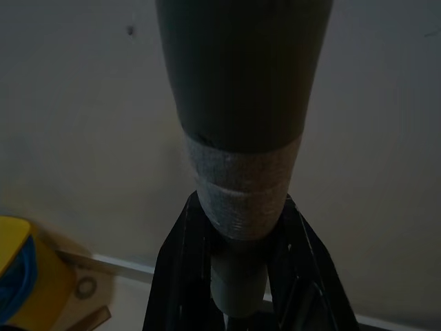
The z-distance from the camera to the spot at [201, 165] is 6.1 cm.
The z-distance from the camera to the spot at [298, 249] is 6.8 cm.
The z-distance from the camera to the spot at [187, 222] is 7.2 cm.
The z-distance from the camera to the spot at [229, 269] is 8.4 cm.
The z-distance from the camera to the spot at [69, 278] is 84.2 cm.
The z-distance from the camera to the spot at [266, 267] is 8.8 cm.
